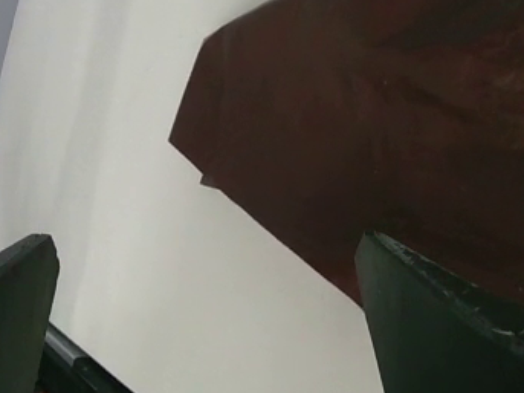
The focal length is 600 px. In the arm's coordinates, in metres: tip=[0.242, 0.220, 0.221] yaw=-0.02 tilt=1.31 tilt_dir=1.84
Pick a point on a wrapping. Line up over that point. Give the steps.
Wrapping: at (478, 98)
Going straight down, the gripper lands at: (519, 298)
Error right in the image ≈ 0.013 m (measured in the arm's xy plane; from this camera angle, the point appears left of the landing spot)
Error up in the image ≈ 0.083 m
Image right, in the arm's axes = (cos(yaw), sin(yaw)) = (cos(-0.02), sin(-0.02)) = (1.000, -0.020)
Image up, in the arm's axes = (-sin(yaw), cos(yaw)) = (0.020, 1.000)
Move = error right × image right + error up × image up = 0.013 × (1.000, -0.020) + 0.083 × (0.020, 1.000) = (0.015, 0.083) m
Target = tip + move = (0.242, 0.220) + (0.015, 0.083) = (0.257, 0.303) m
Distance to move = √(0.015² + 0.083²) = 0.084 m
Lined up already (within 0.02 m)? 0.084 ≥ 0.02, so no
